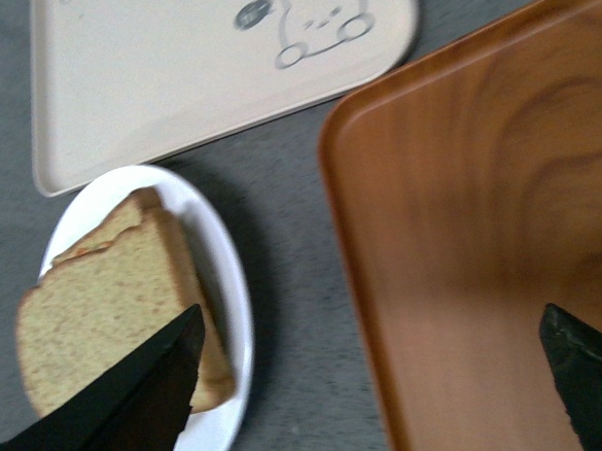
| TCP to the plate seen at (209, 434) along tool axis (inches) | 2.8 |
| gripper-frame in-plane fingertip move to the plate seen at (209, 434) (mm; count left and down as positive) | (+80, +161) |
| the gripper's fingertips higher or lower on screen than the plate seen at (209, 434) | higher |
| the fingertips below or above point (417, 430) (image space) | above |
